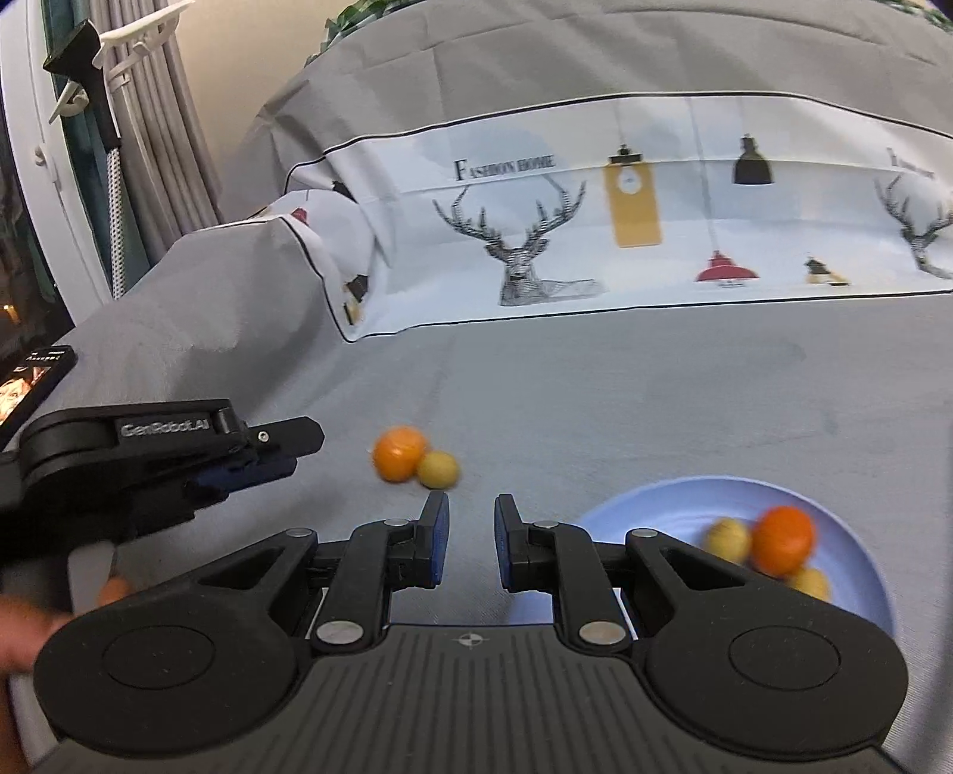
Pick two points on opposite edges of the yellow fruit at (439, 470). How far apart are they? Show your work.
Real size: about 3.1 cm
Opposite edges: (415, 469), (460, 471)
Size in pixels = sqrt((460 - 415)^2 + (471 - 469)^2) = 45 px
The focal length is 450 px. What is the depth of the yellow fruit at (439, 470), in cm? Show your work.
Depth = focal length * real size / size in pixels = 450 * 3.1 / 45 = 31.0 cm
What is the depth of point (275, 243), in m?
0.416
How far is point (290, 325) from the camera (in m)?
0.418
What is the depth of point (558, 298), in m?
0.494
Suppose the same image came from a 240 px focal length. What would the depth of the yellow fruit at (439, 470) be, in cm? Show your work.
Depth = focal length * real size / size in pixels = 240 * 3.1 / 45 = 16.5 cm
